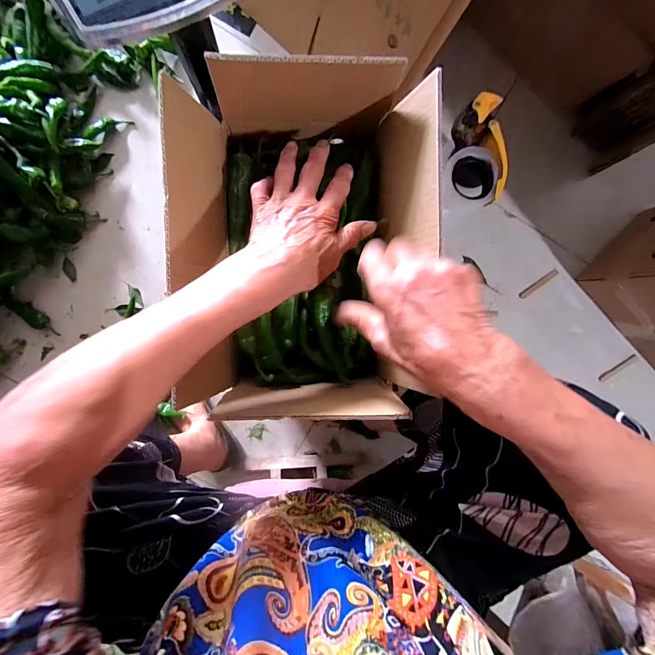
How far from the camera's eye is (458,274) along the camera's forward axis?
0.255 meters

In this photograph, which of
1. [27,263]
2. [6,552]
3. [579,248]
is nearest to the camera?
[6,552]

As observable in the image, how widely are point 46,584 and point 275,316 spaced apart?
0.257 meters

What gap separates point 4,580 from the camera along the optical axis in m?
0.150

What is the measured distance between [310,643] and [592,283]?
2.672 ft

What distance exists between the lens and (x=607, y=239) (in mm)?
770

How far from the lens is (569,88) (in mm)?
739

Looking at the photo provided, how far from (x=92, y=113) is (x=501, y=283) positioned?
0.890 m

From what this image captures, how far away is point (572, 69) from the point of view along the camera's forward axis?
720 mm

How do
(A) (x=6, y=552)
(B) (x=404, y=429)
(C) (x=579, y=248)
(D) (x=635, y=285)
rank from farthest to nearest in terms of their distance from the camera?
(C) (x=579, y=248), (D) (x=635, y=285), (B) (x=404, y=429), (A) (x=6, y=552)

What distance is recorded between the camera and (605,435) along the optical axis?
0.231m

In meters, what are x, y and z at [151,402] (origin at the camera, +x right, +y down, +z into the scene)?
(-0.117, 0.050, 0.219)

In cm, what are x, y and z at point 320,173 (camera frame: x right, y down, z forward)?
(-0.8, -15.3, 33.5)

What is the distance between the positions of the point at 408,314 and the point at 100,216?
664 mm

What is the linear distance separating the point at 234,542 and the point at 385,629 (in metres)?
0.175

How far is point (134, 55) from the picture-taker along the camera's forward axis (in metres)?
0.603

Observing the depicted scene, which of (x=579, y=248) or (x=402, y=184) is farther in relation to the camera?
(x=579, y=248)

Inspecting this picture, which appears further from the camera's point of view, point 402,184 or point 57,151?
point 57,151

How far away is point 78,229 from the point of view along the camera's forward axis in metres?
0.615

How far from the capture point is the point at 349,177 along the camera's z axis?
347mm

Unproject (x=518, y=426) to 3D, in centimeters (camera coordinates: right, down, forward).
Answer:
(12.3, 6.4, 22.8)

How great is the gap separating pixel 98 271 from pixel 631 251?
102.1 centimetres

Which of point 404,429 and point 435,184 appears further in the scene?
point 404,429
